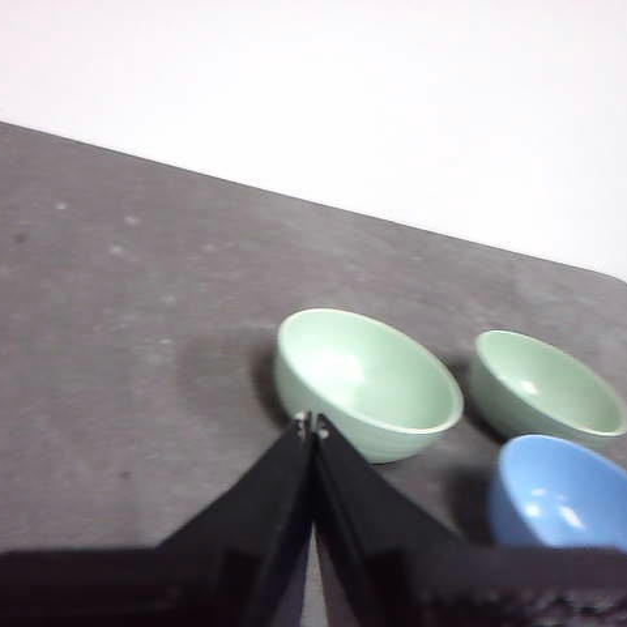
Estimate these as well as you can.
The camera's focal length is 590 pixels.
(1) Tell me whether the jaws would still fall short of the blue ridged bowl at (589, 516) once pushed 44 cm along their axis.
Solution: no
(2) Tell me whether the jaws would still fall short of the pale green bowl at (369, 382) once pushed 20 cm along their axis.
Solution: yes
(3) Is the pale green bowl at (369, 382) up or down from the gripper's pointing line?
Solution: For pointing at the pale green bowl at (369, 382), the required vertical shift in gripper coordinates is down.
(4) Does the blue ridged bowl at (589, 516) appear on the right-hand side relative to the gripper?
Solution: yes
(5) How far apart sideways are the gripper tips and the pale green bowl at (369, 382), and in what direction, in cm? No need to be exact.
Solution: From here, 5 cm right.
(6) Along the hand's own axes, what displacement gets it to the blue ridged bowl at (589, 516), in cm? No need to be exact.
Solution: Move 20 cm right, 21 cm down and 23 cm forward.
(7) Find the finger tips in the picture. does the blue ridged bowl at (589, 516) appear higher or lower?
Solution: The blue ridged bowl at (589, 516) is lower in the picture.
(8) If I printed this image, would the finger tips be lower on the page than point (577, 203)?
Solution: Yes.
